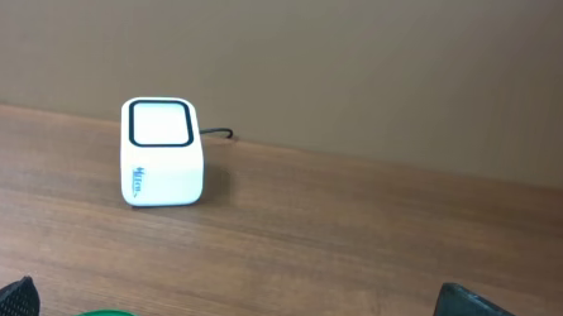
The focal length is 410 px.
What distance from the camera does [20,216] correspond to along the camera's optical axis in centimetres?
39.3

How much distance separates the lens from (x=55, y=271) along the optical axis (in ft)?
1.11

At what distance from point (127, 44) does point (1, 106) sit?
0.25m

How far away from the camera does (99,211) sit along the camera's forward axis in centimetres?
42.3

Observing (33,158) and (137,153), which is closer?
(137,153)

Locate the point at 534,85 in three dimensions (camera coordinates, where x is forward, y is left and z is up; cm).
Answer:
(57.4, -33.0, 9.6)

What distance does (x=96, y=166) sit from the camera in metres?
0.51

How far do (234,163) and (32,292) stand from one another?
0.48 meters

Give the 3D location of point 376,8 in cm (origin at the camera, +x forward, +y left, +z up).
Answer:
(54.4, -12.1, 19.5)

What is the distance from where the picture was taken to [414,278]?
405mm

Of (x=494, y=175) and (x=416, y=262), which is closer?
(x=416, y=262)

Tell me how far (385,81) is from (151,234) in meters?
0.38

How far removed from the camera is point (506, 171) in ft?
2.07

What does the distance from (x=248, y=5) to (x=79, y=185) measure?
0.32 meters

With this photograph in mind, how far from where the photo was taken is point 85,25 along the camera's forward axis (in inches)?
22.86

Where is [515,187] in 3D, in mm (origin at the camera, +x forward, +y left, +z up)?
(620, -330, -42)

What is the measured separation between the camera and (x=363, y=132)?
2.038 feet

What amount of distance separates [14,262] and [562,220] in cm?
62.3

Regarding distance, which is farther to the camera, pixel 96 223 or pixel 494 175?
pixel 494 175

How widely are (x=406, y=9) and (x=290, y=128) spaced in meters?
0.22

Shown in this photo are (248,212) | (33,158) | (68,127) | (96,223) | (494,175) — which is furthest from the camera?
(494,175)

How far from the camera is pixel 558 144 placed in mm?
608

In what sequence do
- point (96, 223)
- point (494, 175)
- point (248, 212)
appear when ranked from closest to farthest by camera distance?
1. point (96, 223)
2. point (248, 212)
3. point (494, 175)
